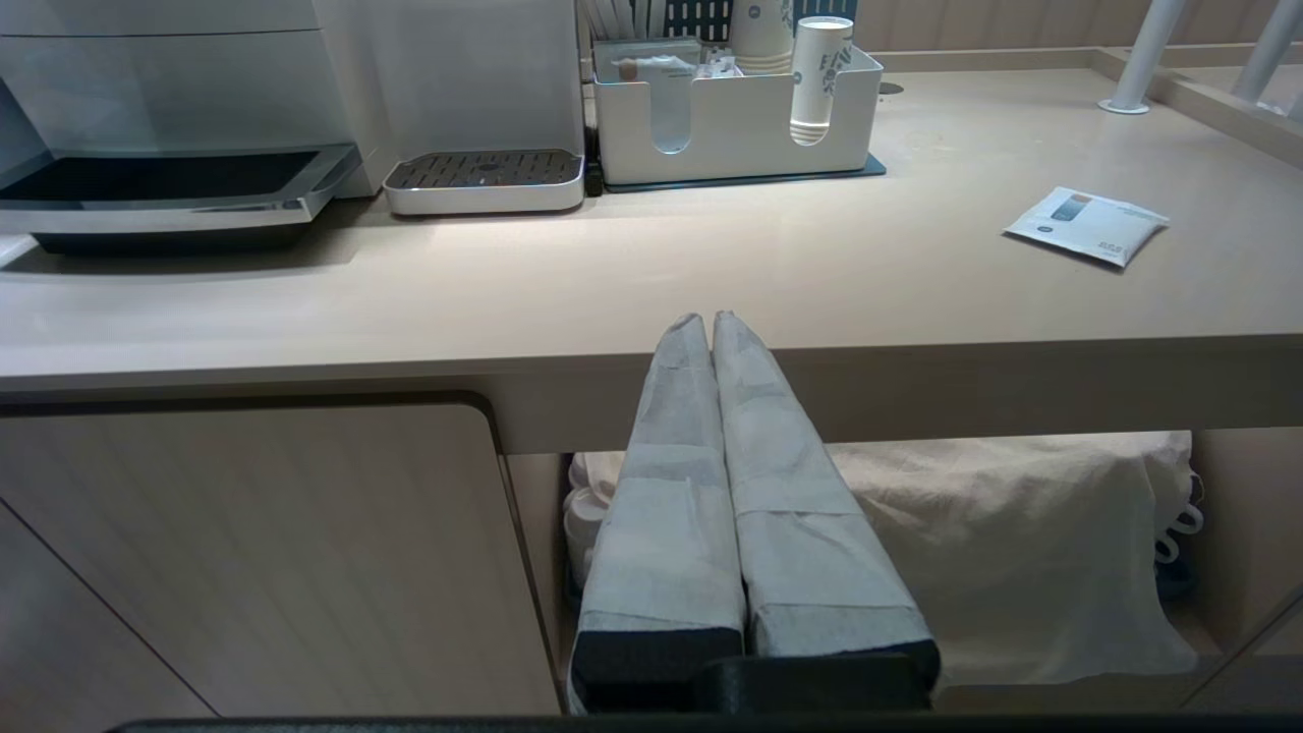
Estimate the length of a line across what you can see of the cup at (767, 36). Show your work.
Physical size ≈ 6.4 cm
Edges: (729, 36), (792, 36)
Size in pixels = 792 − 729 = 63 px
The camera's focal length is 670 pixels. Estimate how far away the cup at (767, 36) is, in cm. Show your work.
Distance from the camera = focal length × physical size / size in pixels = 670 × 6.4 / 63 = 68.1 cm
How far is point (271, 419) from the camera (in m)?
0.482
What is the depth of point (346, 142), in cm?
62.8
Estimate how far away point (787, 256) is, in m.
0.565
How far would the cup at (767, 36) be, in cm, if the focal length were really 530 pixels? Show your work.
Distance from the camera = focal length × physical size / size in pixels = 530 × 6.4 / 63 = 53.8 cm
